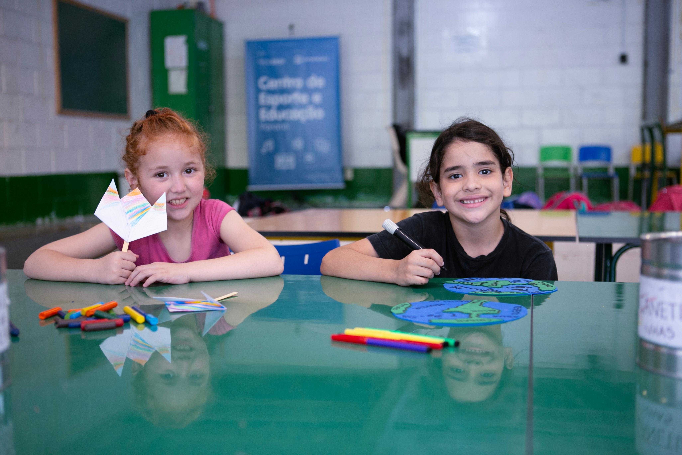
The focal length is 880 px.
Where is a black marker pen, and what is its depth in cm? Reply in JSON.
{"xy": [404, 237], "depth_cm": 163.5}
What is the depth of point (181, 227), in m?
1.97
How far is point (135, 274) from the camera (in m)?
1.52
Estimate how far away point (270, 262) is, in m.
1.66
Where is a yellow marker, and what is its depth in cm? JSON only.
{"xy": [389, 335], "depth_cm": 115.1}
